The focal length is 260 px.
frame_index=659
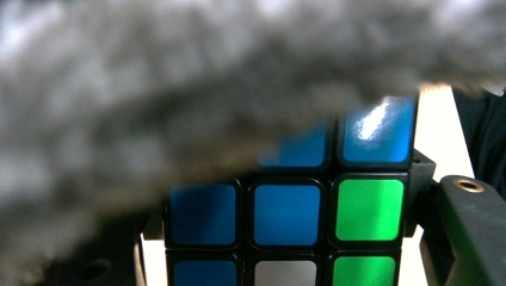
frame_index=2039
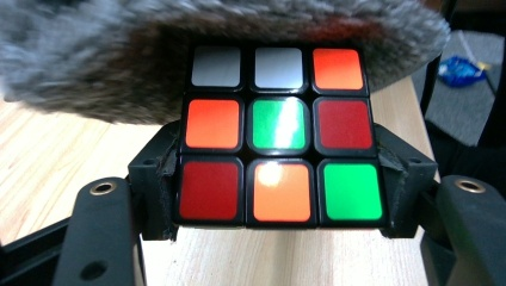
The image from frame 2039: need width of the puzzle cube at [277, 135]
Approx. 2.4 in.
